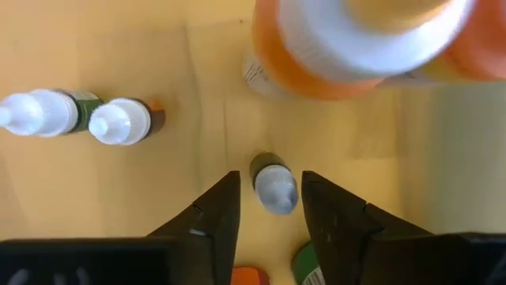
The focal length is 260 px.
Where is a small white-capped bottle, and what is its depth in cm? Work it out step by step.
Position in the image: (274, 183)
Opposite edges: (256, 193), (292, 175)
Apparent size = √((292 - 256)² + (193 - 175)²) = 40 px
True size ≈ 1.6 cm
Distance from the camera = focal length · true size / apparent size = 260 · 1.6 / 40 = 10.4 cm
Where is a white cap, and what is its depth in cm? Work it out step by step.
Position in the image: (120, 121)
Opposite edges: (90, 120), (150, 123)
Apparent size = √((150 - 90)² + (123 - 120)²) = 60 px
True size ≈ 2.1 cm
Distance from the camera = focal length · true size / apparent size = 260 · 2.1 / 60 = 9.1 cm
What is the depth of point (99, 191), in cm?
13.5
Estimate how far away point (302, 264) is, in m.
0.136
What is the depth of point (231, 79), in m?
0.132
